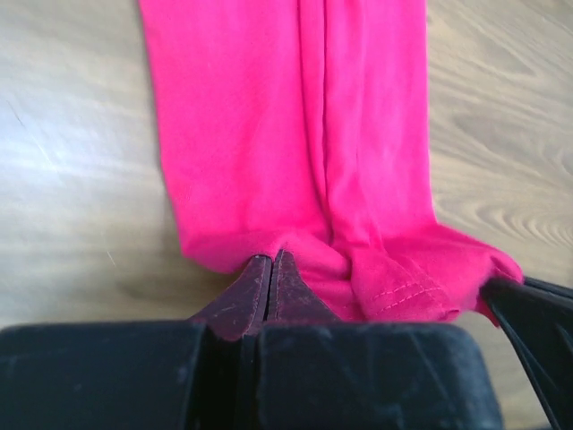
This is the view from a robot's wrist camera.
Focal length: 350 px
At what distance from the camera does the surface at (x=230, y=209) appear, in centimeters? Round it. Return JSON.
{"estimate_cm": 18}
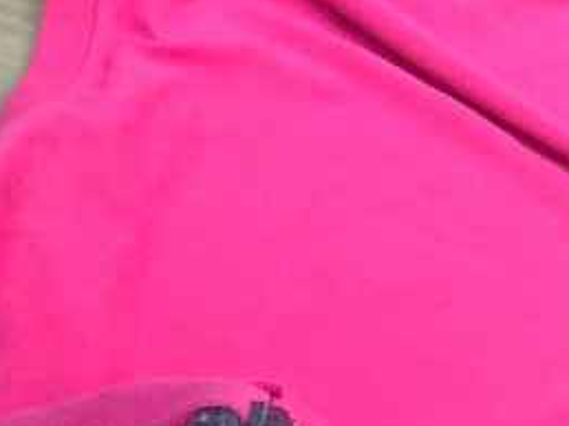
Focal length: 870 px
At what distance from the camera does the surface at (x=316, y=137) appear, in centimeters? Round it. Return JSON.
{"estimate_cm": 36}
